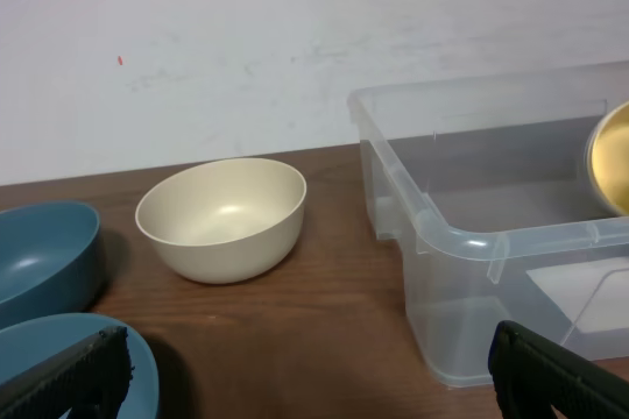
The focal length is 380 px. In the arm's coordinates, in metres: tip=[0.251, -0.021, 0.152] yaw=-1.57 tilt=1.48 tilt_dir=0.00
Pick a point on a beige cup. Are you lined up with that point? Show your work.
Beige cup: pixel (220, 213)
Going straight down, the gripper lands: below the image
Gap right in the image ≈ -0.102 m
Gap up in the image ≈ 0.302 m
Image right, in the arm's axes = (cos(yaw), sin(yaw)) = (cos(-1.57), sin(-1.57)) = (0.001, -1.000)
Image up, in the arm's axes = (-sin(yaw), cos(yaw)) = (1.000, 0.001)
Move = gap right × image right + gap up × image up = -0.102 × (0.001, -1.000) + 0.302 × (1.000, 0.001) = (0.302, 0.102) m
New position = tip + move = (0.251, -0.021) + (0.302, 0.102) = (0.553, 0.081) m
Distance to move = √(0.302² + 0.102²) = 0.319 m
Lined up (within 0.02 m)? 0.319 ≥ 0.02, so no
